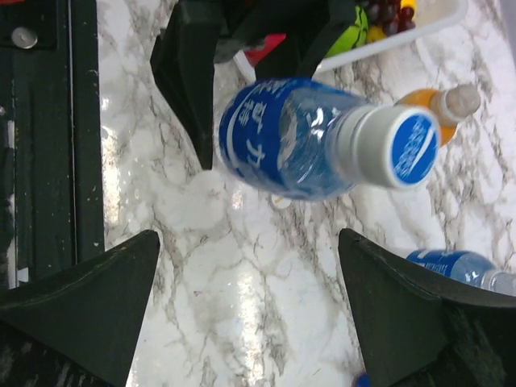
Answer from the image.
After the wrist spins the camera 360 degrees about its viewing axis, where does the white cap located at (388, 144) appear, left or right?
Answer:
right
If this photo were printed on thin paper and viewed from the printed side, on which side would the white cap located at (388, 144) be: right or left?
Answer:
right
